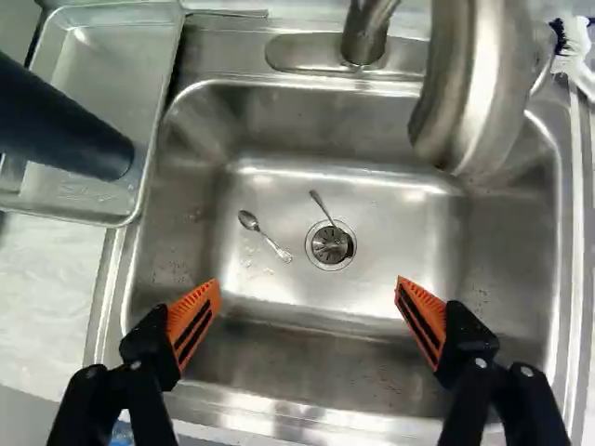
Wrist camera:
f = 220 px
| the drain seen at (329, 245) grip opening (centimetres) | 11.3 |
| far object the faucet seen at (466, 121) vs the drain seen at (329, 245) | drain |
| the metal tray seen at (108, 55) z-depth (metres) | 0.323 |
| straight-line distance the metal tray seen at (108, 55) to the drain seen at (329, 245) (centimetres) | 49.5 |
